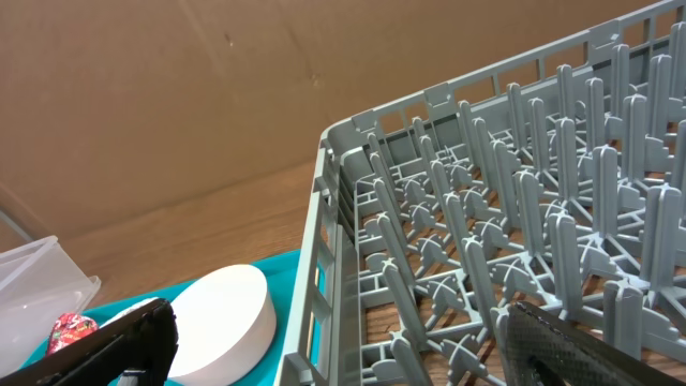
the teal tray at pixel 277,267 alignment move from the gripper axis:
Left by 0.075 m; down by 0.178 m
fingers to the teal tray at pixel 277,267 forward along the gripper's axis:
0.261 m
